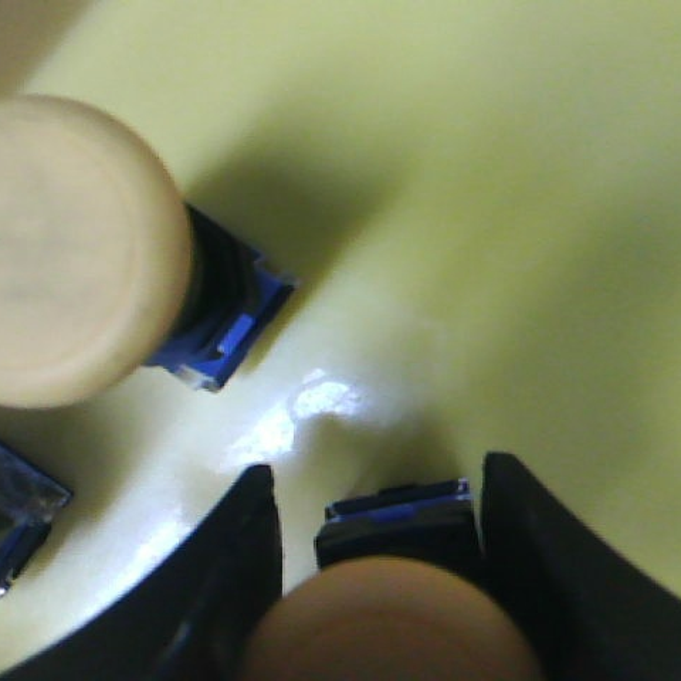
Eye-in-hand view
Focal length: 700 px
(1) Where do I need to move, side to side and up and down, to be pointing at the yellow button located at (x=58, y=237) (centimetres)?
Solution: 4.0 to the left, then 5.1 up
(2) What's the distance from my viewpoint to the yellow button located at (x=58, y=237) (centimetres)? Just the number.
Solution: 8.3
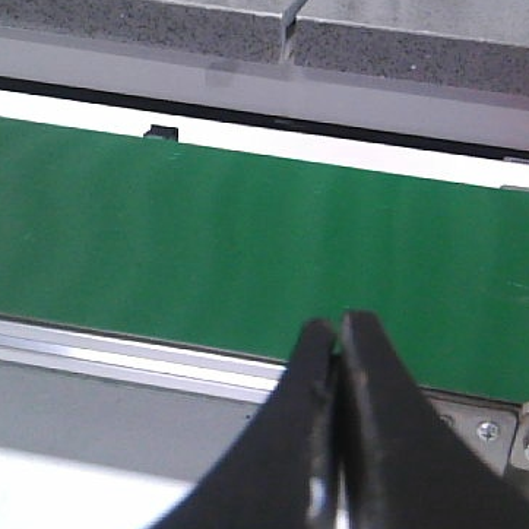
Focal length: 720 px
(3) What's the distance from my viewpoint to the green conveyor belt (centimetres)? Just the number.
Solution: 29.9
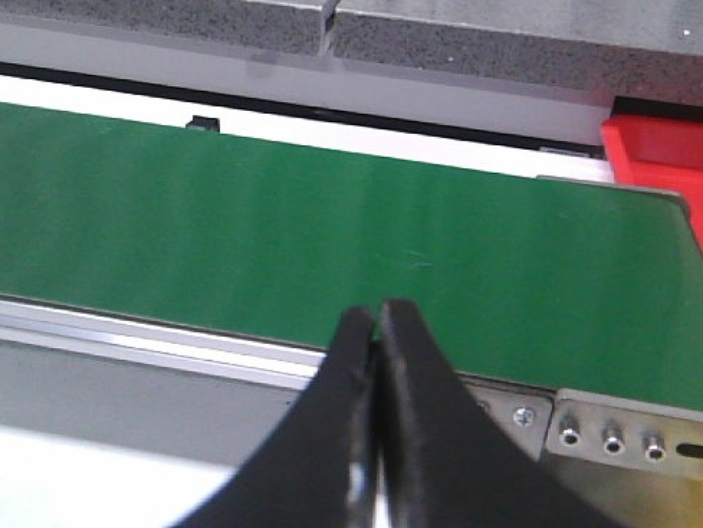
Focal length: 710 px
(4) What's the distance from my viewpoint to the green conveyor belt (centimetres)? Just the number.
Solution: 29.9
